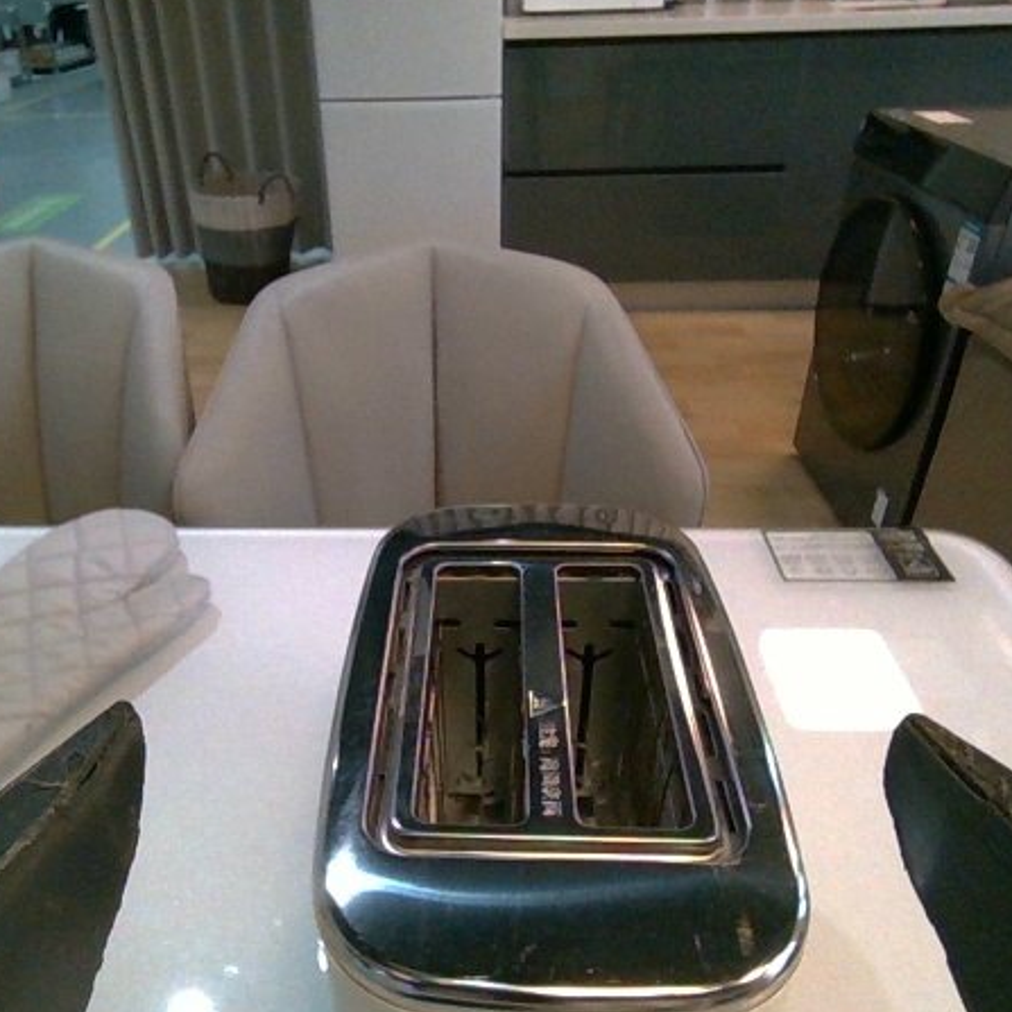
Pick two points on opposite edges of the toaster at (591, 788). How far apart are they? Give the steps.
True size ≈ 15.1 cm
Endpoints: (324, 788), (782, 788)
Size in pixels = 782 - 324 = 458 px
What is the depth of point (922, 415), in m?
1.736
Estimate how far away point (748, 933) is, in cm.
25.1
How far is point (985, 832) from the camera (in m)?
0.083
